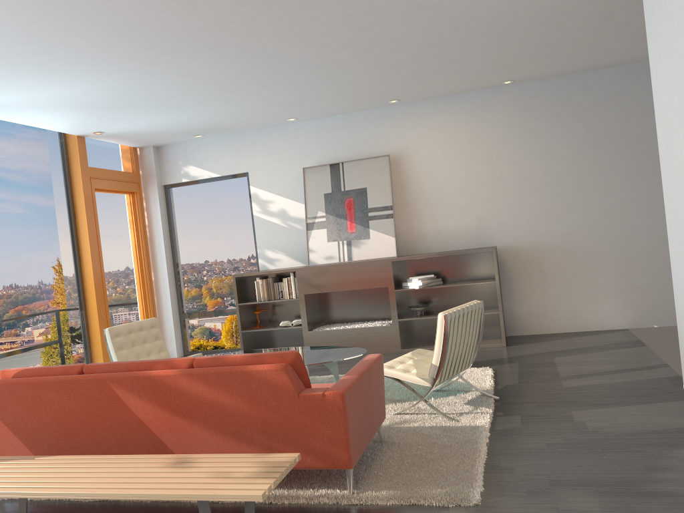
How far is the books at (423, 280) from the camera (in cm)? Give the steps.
Opposite edges: (407, 280), (436, 278)
Actual size ~ 36.6 cm
Size in pixels = sqrt((436 - 407)**2 + (280 - 278)**2) = 29 px
Focal length ~ 590 px
Depth = focal length * actual size / size in pixels = 590 * 36.6 / 29 = 744.6 cm
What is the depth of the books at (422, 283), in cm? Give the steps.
Opposite edges: (402, 286), (442, 280)
Actual size ~ 50.4 cm
Size in pixels = sqrt((442 - 402)**2 + (286 - 280)**2) = 40 px
Depth = focal length * actual size / size in pixels = 590 * 50.4 / 40 = 743.4 cm
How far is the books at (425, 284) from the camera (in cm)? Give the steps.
Opposite edges: (402, 284), (443, 282)
Actual size ~ 50.2 cm
Size in pixels = sqrt((443 - 402)**2 + (284 - 282)**2) = 41 px
Depth = focal length * actual size / size in pixels = 590 * 50.2 / 41 = 722.4 cm
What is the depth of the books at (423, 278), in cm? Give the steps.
Opposite edges: (407, 280), (435, 276)
Actual size ~ 35.8 cm
Size in pixels = sqrt((435 - 407)**2 + (280 - 276)**2) = 28 px
Depth = focal length * actual size / size in pixels = 590 * 35.8 / 28 = 754.4 cm
